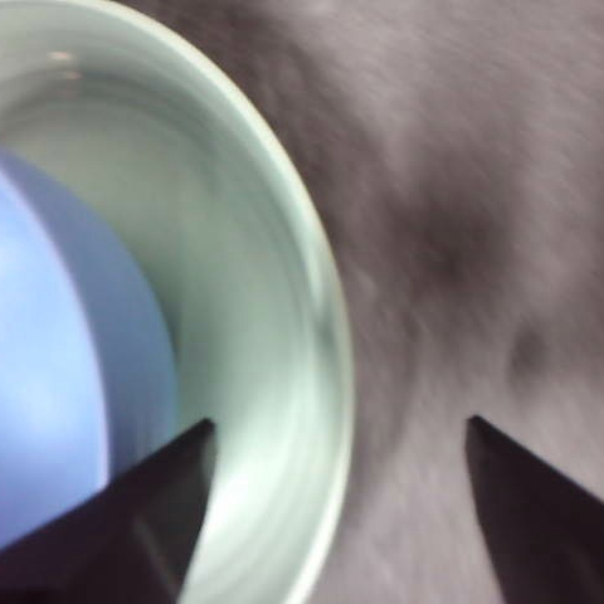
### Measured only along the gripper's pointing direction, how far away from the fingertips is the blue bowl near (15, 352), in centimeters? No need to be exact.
5 centimeters along the approach axis.

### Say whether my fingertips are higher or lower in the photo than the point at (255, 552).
The fingertips are higher in the photo.

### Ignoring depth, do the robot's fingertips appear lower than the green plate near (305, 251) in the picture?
Yes.

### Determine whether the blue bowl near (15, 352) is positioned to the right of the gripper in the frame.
no

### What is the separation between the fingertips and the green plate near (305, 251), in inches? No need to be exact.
About 2 inches from the green plate near (305, 251).

